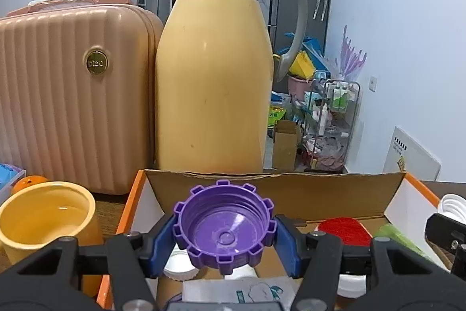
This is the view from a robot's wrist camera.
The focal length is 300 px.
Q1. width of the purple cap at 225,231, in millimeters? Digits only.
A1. 51

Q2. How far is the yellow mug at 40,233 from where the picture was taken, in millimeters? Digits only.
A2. 243

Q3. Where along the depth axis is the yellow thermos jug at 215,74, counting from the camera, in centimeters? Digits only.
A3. 30

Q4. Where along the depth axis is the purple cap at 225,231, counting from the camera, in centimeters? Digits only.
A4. 15

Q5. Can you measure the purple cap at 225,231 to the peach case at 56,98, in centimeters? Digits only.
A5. 27

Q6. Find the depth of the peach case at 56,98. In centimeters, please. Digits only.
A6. 30

